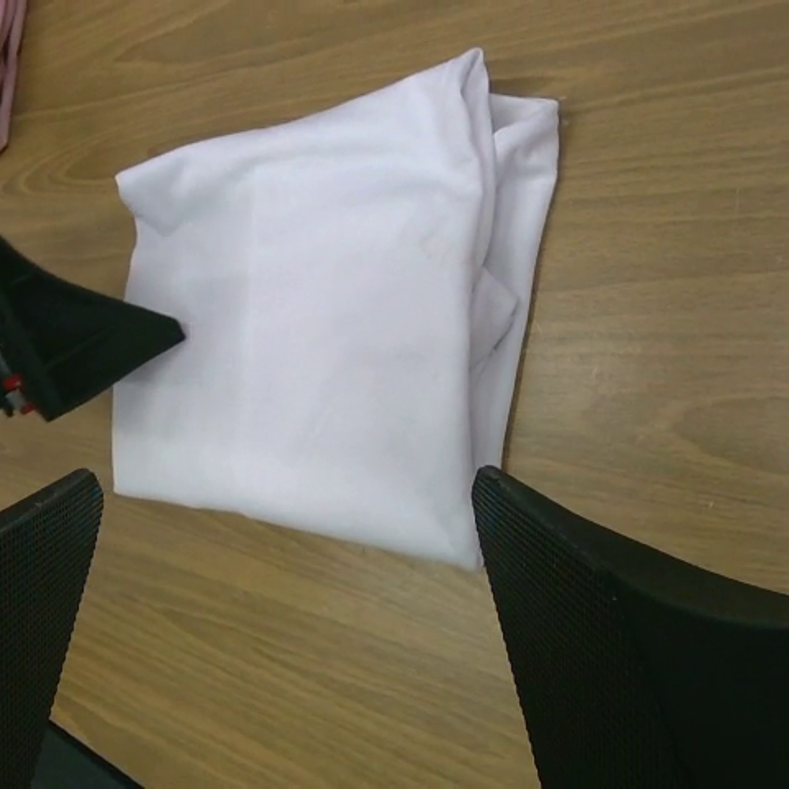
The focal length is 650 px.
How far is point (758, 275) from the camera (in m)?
0.221
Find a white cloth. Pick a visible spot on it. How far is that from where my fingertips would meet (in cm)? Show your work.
Where the fingertips would meet: pixel (282, 483), depth ≈ 14.9 cm
White cloth: pixel (342, 253), depth ≈ 29.8 cm
Forward = object depth − fingertip depth = 29.8 − 14.9 = 14.9 cm
Right of the fingertips ≈ 2.2 cm
Down from the fingertips ≈ -8.6 cm
Straight-line distance = √(forward² + right² + down²) = √(14.9² + 2.2² + (-8.6)²) = 17.3 cm
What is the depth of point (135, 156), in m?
0.431
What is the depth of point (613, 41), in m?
0.254
